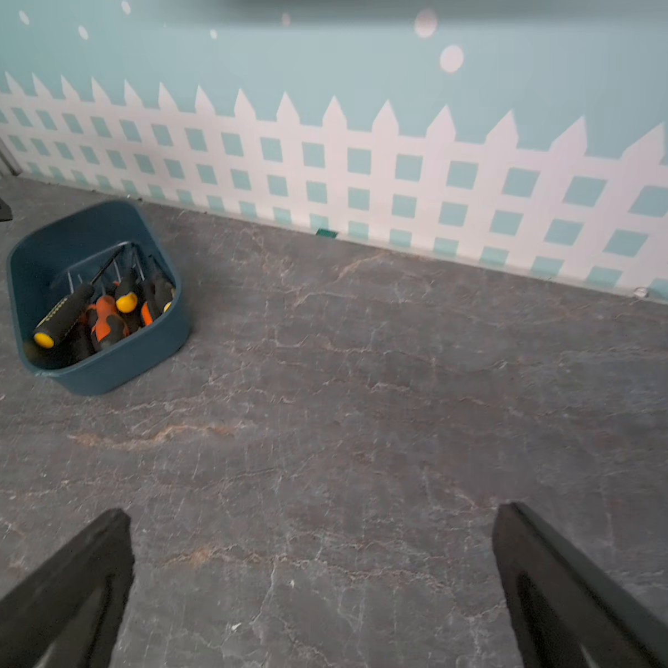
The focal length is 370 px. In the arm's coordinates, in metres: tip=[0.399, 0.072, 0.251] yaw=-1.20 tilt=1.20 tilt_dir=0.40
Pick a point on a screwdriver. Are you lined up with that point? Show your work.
Screwdriver: at (49, 332)
Where the gripper would land if lowered straight down: (334, 634)
Error right in the image ≈ -0.294 m
Error up in the image ≈ 0.231 m
Image right, in the arm's axes = (cos(yaw), sin(yaw)) = (cos(-1.20), sin(-1.20)) = (0.362, -0.932)
Image up, in the arm's axes = (-sin(yaw), cos(yaw)) = (0.932, 0.362)
Move = error right · image right + error up · image up = -0.294 · (0.362, -0.932) + 0.231 · (0.932, 0.362) = (0.109, 0.358) m
Target = tip + move = (0.399, 0.072) + (0.109, 0.358) = (0.508, 0.430) m
Length of the move = √(0.109² + 0.358²) = 0.374 m
Lined up (within 0.02 m)? 0.374 ≥ 0.02, so no
